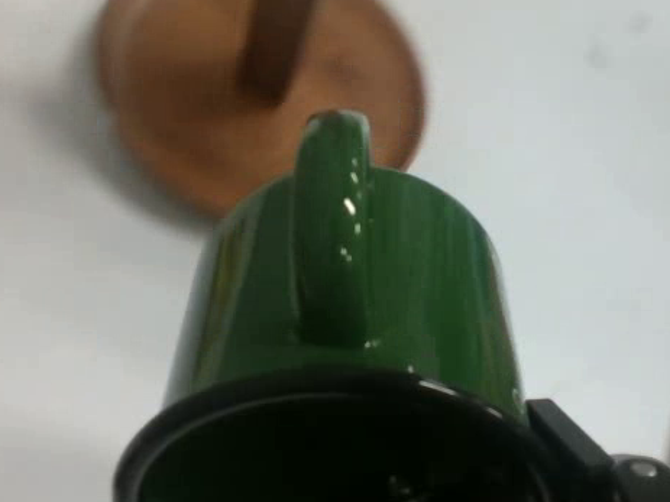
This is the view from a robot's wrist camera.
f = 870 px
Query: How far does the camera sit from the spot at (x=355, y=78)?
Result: About 42 centimetres.
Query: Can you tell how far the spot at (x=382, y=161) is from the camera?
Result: About 40 centimetres.
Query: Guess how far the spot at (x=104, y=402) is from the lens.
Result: About 34 centimetres.
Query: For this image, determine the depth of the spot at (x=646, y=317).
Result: About 42 centimetres.
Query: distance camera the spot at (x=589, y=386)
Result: About 39 centimetres.
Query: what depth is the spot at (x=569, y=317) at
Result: About 41 centimetres.
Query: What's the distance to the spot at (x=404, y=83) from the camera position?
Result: About 42 centimetres.
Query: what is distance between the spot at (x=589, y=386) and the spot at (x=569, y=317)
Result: About 3 centimetres.
